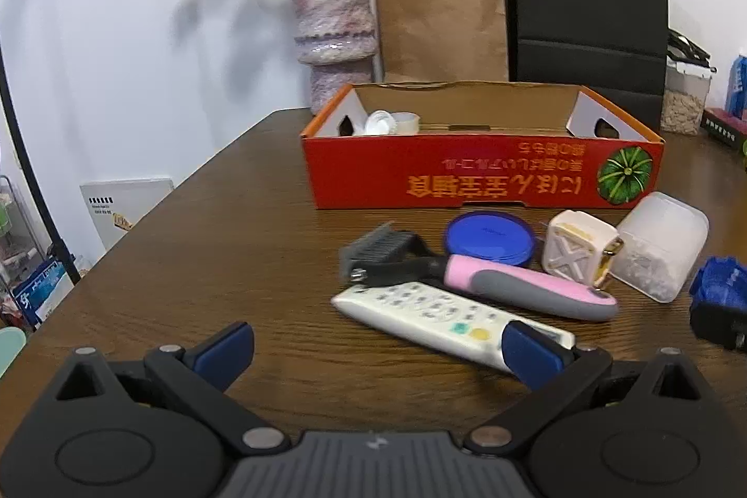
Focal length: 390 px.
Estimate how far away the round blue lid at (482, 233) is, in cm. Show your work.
True size ≈ 6.7 cm
Endpoints: (447, 227), (535, 244)
Size in pixels = sqrt((535 - 447)^2 + (244 - 227)^2) = 90 px
Distance from the camera = focal length * true size / size in pixels = 390 * 6.7 / 90 = 29.0 cm
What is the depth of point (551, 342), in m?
0.107
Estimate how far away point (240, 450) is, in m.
0.055
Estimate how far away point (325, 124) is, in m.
0.369
